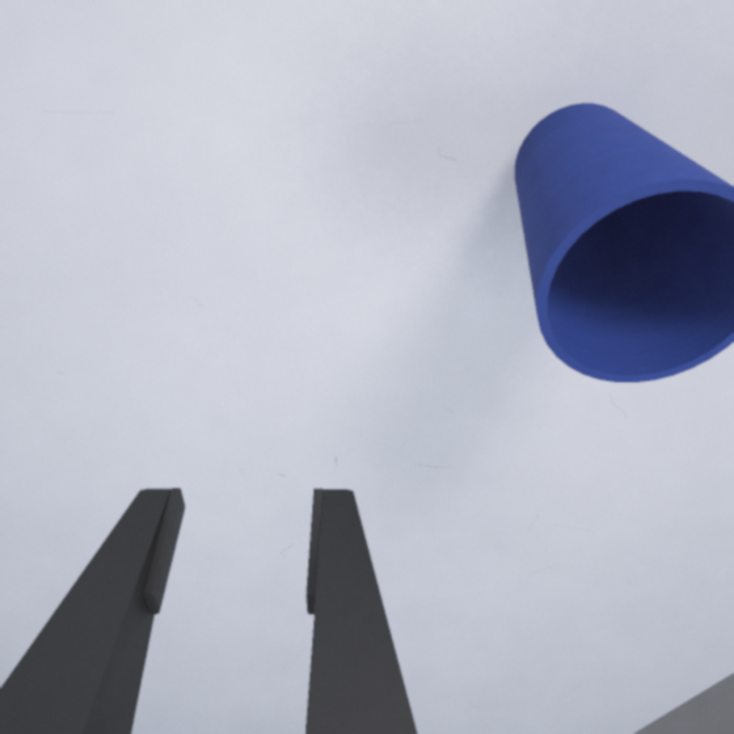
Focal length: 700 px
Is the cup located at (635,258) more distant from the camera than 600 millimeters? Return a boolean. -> false
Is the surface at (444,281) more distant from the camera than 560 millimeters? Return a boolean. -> false
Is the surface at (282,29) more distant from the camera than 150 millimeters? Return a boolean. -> true
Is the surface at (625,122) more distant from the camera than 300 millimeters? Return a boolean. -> false
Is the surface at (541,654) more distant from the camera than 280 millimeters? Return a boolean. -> true
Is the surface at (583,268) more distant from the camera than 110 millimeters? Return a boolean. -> true
